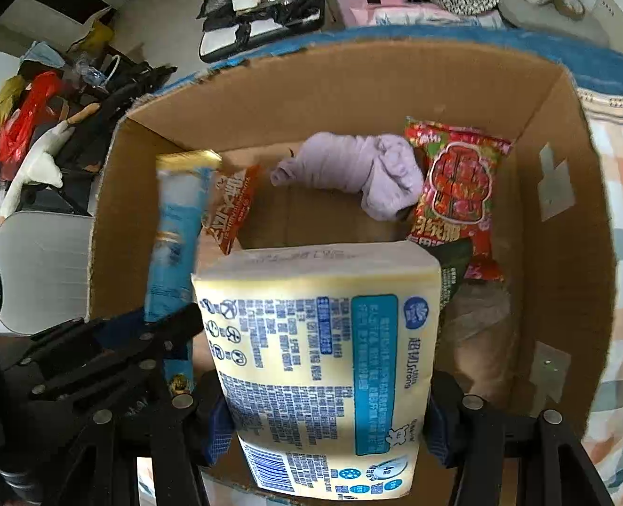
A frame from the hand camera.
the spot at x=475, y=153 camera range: 172mm.
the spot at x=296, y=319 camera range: 71mm.
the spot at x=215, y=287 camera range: 74mm.
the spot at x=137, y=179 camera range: 222mm.
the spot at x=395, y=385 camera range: 71mm.
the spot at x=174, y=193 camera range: 157mm.
